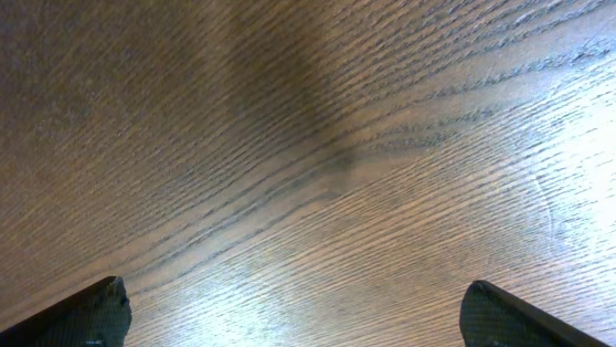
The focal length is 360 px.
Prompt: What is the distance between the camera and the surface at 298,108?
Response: approximately 0.132 m

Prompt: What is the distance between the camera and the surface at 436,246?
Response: approximately 0.150 m

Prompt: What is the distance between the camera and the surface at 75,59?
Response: approximately 0.136 m

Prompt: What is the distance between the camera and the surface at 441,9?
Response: approximately 0.111 m

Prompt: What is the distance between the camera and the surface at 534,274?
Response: approximately 0.149 m

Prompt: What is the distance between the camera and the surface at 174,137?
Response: approximately 0.145 m

